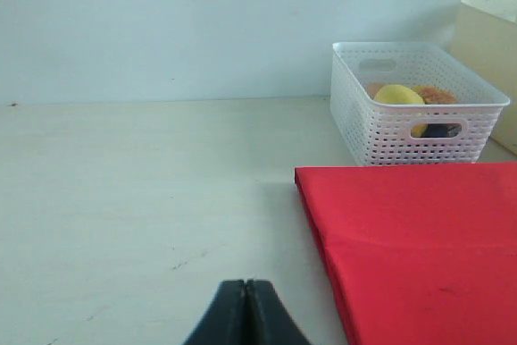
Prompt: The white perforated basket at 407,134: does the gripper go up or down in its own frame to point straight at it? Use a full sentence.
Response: For pointing at the white perforated basket at 407,134, the required vertical shift in the tool frame is down.

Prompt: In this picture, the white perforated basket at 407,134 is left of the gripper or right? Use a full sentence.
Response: Horizontally, the white perforated basket at 407,134 is offset from the gripper to the right.

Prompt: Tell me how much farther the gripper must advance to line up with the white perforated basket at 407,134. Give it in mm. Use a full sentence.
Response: Projected onto the approach axis, the distance from the fingertips to the white perforated basket at 407,134 comes to 356 mm.

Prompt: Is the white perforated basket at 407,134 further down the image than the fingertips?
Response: No.

